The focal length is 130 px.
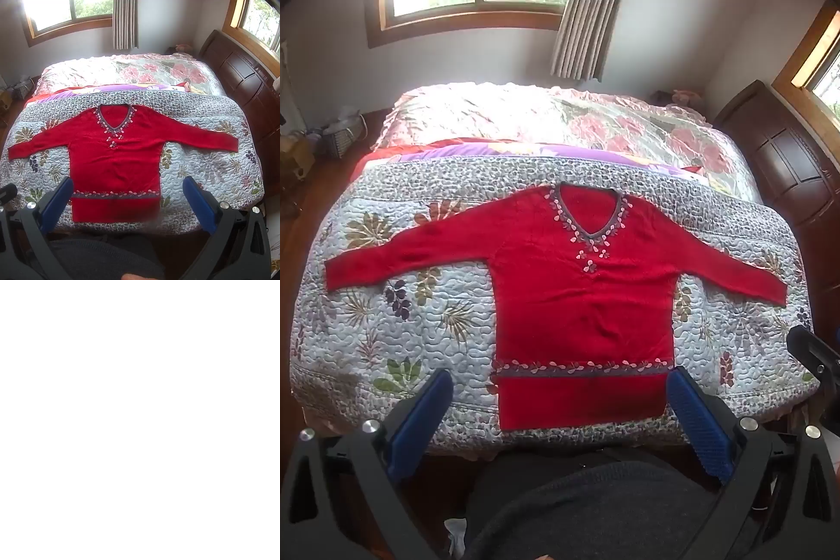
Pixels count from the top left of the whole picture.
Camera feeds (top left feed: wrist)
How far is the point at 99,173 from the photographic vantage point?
536mm

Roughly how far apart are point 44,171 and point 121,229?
0.457 metres

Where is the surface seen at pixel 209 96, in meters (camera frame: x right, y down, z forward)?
(0.450, -0.273, 0.732)

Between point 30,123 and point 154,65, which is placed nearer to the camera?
point 30,123

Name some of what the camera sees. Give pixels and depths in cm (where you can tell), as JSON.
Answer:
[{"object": "bed", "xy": [127, 69], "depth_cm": 122.3}, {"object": "red V-neck sweater", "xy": [115, 159], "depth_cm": 56.6}, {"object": "dark wooden headboard", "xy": [246, 86]}]

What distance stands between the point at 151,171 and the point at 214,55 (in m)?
1.544

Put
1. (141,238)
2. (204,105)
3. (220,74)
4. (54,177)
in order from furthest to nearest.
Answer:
1. (220,74)
2. (204,105)
3. (54,177)
4. (141,238)

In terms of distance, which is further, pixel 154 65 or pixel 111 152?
pixel 154 65

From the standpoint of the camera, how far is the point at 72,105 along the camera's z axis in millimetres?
674

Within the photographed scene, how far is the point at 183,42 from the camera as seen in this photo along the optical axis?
1.631 m

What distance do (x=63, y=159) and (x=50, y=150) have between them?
0.098m

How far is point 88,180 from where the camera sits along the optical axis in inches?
20.56

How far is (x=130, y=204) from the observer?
0.496 m

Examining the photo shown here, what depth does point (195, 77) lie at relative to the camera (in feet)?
3.620

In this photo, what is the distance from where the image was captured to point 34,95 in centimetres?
102.0

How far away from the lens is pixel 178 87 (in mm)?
747

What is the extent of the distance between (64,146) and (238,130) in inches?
38.12

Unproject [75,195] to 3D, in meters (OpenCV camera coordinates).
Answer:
(-0.280, 0.247, 0.497)
